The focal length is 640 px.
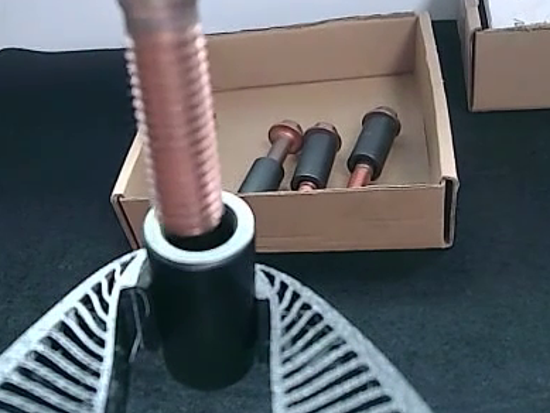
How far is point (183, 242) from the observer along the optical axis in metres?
0.113

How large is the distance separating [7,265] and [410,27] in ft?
0.877

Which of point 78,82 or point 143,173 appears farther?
point 78,82

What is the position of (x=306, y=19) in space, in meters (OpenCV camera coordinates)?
(0.023, -0.136, 0.463)

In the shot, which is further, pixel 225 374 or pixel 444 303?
pixel 444 303

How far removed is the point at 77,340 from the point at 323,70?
1.074ft

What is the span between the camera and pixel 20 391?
0.092 metres

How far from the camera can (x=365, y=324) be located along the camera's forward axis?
279 mm

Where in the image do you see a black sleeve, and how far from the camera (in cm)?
(201, 294), 11.3 cm

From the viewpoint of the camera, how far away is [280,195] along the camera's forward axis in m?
0.281

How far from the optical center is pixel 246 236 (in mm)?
114

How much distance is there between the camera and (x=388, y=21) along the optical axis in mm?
385

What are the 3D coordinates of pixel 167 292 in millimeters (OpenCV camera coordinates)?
(-19, 15, 115)

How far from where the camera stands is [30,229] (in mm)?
353

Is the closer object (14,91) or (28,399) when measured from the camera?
(28,399)

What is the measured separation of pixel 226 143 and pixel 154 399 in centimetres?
16.5

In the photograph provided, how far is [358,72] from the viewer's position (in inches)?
16.00

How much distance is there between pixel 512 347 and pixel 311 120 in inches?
6.97
